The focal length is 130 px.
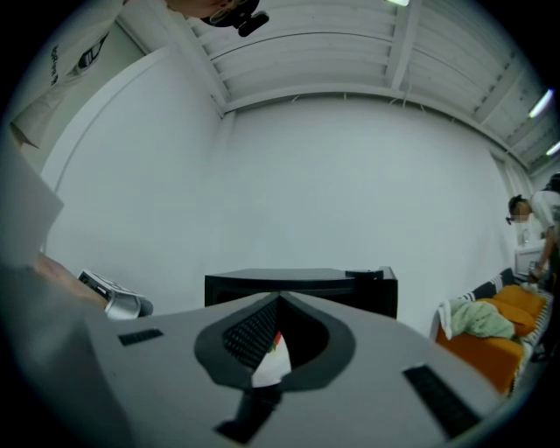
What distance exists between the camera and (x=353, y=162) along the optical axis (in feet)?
2.942

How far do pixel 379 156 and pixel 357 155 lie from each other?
0.653 feet

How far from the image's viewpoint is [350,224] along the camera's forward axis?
81.7cm

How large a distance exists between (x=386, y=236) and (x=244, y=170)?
118.4 cm

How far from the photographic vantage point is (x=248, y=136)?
1.123 metres

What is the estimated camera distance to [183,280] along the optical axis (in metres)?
0.785

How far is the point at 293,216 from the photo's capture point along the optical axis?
89.4 centimetres

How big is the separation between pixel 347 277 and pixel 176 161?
120.0cm

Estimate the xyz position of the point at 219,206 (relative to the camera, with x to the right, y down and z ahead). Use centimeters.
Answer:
(-49.8, -15.0, 100.1)

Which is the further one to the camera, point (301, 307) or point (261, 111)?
point (261, 111)

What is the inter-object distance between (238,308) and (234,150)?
1362mm

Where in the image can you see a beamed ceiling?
[349,61]

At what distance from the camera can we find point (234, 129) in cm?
119.7

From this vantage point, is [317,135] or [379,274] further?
[317,135]

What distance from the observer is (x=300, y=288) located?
0.838 feet

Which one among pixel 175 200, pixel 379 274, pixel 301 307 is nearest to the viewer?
pixel 301 307

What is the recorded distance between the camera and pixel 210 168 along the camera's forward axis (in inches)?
42.79

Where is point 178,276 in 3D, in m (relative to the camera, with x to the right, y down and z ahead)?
(-0.716, 0.357, 0.749)
